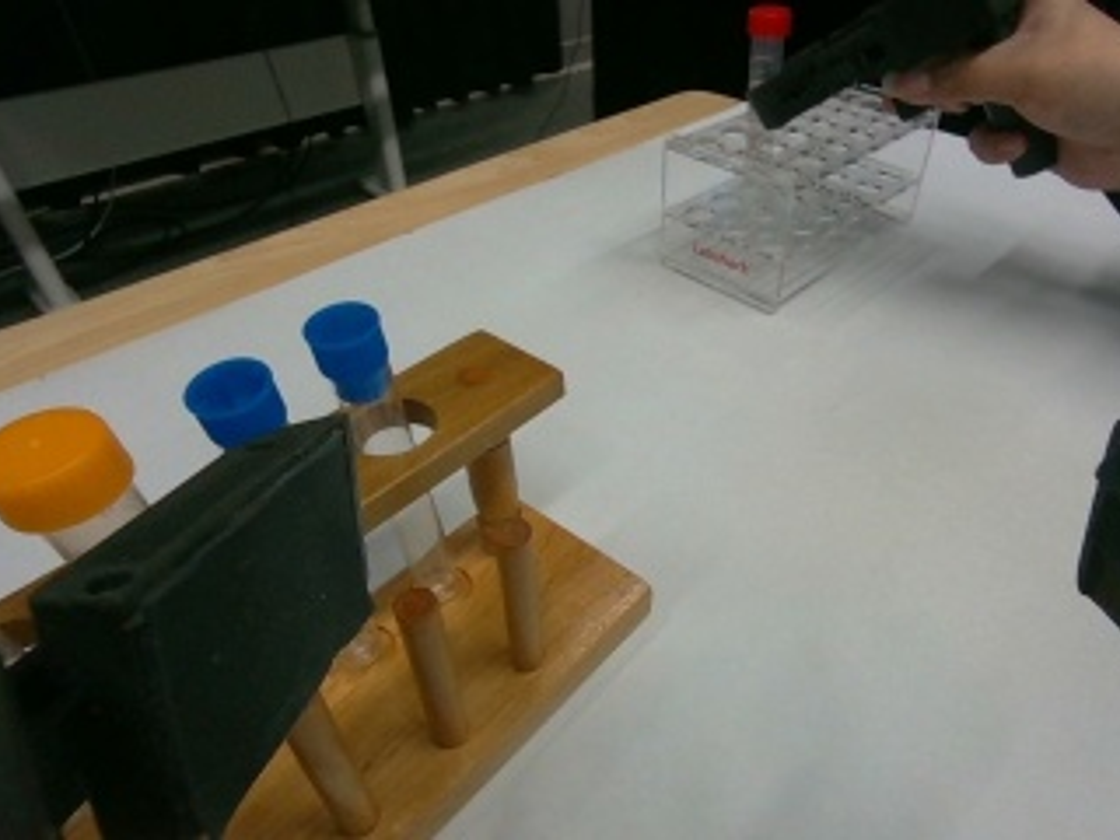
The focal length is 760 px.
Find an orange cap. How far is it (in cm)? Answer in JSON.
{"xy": [50, 463], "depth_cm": 12.5}
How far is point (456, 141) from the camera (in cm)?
223.0
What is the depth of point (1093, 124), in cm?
32.6
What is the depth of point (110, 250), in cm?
166.6
